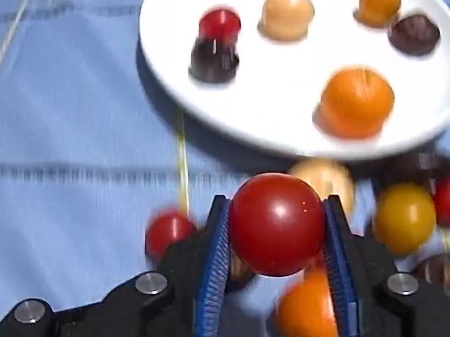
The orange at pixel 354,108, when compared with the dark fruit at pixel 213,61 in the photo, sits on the right.
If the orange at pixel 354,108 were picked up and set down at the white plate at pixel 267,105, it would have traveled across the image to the left.
